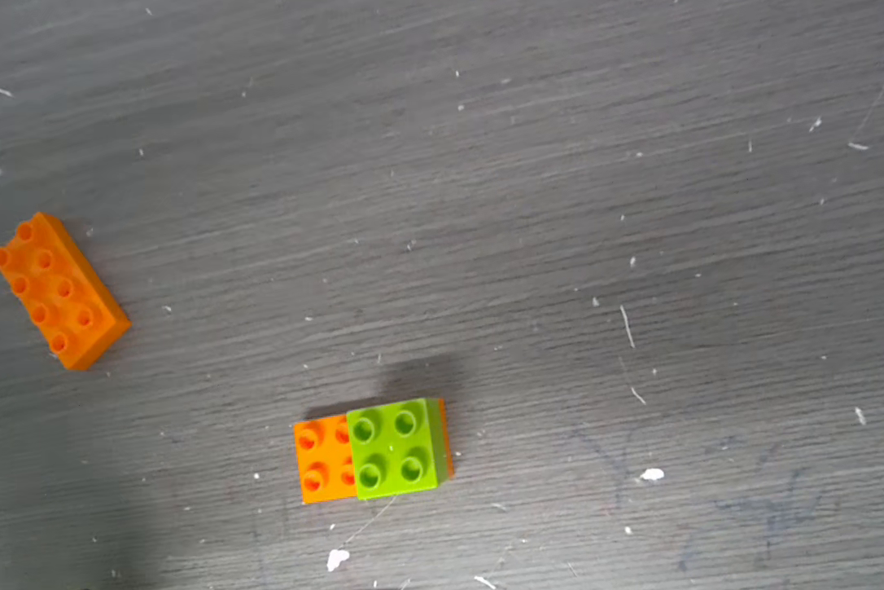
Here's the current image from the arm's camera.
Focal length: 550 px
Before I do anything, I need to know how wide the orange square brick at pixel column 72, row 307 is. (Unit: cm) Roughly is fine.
3 centimeters
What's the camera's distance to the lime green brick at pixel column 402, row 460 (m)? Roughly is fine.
0.20 meters
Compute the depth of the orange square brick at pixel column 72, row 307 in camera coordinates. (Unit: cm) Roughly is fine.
25 centimeters
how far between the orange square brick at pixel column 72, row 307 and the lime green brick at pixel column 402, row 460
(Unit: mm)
174 millimeters
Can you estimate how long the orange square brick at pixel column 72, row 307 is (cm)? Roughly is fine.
7 centimeters
